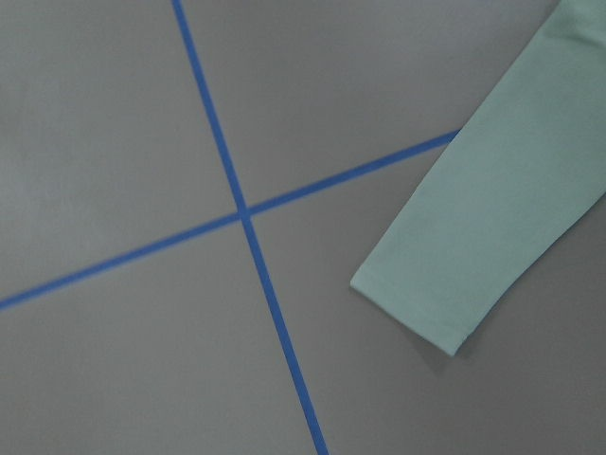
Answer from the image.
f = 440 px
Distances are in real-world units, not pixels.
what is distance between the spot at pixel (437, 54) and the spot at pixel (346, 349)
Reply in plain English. Close to 12.6 inches.
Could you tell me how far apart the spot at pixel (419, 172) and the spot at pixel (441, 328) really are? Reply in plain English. Somewhere around 6.1 inches.
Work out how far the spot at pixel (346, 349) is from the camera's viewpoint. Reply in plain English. The camera is 16.8 inches from the spot at pixel (346, 349).
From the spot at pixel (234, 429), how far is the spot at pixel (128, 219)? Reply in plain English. About 9.4 inches apart.
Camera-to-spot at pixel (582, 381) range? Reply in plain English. Around 15.9 inches.
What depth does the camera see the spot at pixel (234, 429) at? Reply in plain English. 16.7 inches or so.
